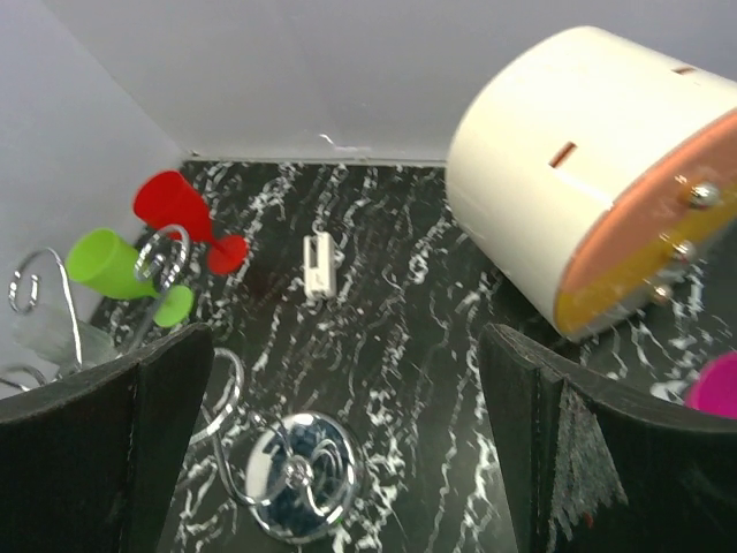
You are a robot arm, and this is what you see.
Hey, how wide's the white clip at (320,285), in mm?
43 mm.
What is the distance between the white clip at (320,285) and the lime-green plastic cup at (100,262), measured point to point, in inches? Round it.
12 in.
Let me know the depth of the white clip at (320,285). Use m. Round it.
0.62 m.
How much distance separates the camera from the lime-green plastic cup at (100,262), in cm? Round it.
64 cm.
